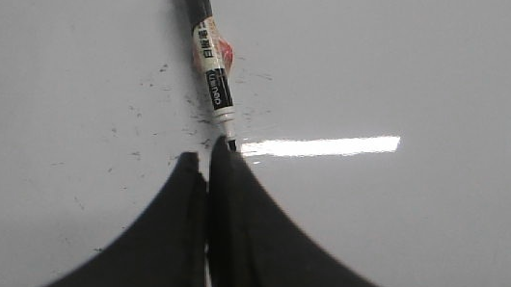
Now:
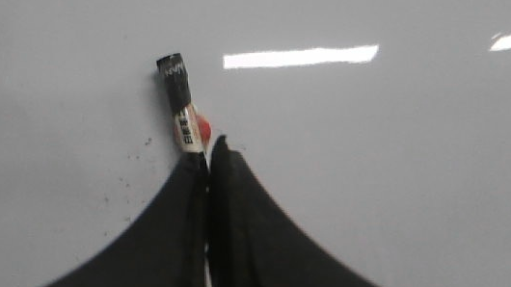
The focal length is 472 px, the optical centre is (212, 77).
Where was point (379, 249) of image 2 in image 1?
[433, 199]
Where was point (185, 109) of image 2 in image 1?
[205, 21]
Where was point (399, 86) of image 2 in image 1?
[442, 14]
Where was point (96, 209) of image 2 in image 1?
[103, 141]
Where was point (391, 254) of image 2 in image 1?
[449, 205]
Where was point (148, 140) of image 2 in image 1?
[164, 66]
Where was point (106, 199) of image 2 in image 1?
[114, 130]
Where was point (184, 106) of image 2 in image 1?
[204, 18]
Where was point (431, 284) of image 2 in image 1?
[501, 244]
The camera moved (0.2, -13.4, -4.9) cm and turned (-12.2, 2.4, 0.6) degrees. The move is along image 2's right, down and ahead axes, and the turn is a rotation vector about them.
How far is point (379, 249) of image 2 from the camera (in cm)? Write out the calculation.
Match in image 1: (433, 199)
Lens distortion: small
Corrected for the turn = (433, 199) rotated by (12.2, -2.4, -0.6) degrees = (404, 93)
Parallax in y = 93 - 249 = -156 px
Pixels from centre = 93 - 77 = 16 px
Depth = (focal length × move down - pixels from centre × move ahead) / parallax = (472 × (-13.4) - 16 × (-4.9)) / (-156) = (-6324.8 - (-78.4)) / (-156) = -6246.4 / (-156) = 40.0 cm
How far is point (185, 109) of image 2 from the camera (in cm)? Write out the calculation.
Match in image 1: (205, 21)
Lens distortion: small
Corrected for the turn = (205, 21) rotated by (12.2, -2.4, -0.6) degrees = (183, -85)
Parallax in y = -85 - 109 = -194 px
Pixels from centre = -85 - 77 = -162 px
Depth = (focal length × move down - pixels from centre × move ahead) / parallax = (472 × (-13.4) - (-162) × (-4.9)) / (-194) = (-6324.8 - 793.8) / (-194) = -7118.6 / (-194) = 36.7 cm
